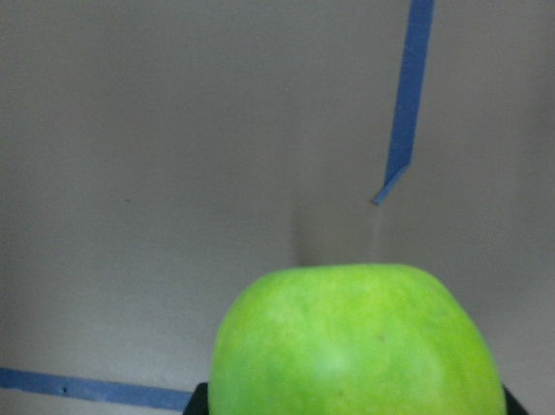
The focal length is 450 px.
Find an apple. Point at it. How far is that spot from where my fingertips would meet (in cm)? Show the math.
Where the fingertips would meet: pixel (345, 394), depth ~ 16.0 cm
Apple: pixel (347, 363), depth ~ 13.6 cm
Ahead = object depth - fingertip depth = 13.6 - 16.0 = -2.4 cm
Right of the fingertips ~ -0.1 cm
Down from the fingertips ~ -1.8 cm
Total distance = sqrt(ahead**2 + right**2 + down**2) = sqrt((-2.4)**2 + (-0.1)**2 + (-1.8)**2) = 3.0 cm
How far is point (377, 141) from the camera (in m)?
0.191
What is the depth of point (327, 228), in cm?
19.6
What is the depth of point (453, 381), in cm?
14.1
